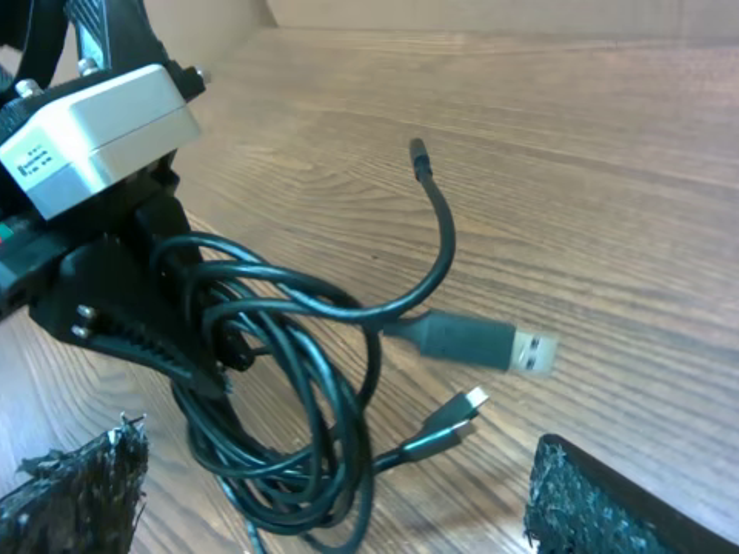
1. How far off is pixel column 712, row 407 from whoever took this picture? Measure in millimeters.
262
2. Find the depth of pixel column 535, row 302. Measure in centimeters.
34
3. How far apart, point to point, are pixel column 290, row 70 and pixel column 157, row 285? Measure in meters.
0.65
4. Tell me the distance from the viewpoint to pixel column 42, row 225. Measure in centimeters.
16
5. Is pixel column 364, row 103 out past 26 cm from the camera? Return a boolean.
True
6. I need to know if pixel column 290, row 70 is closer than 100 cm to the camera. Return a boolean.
True
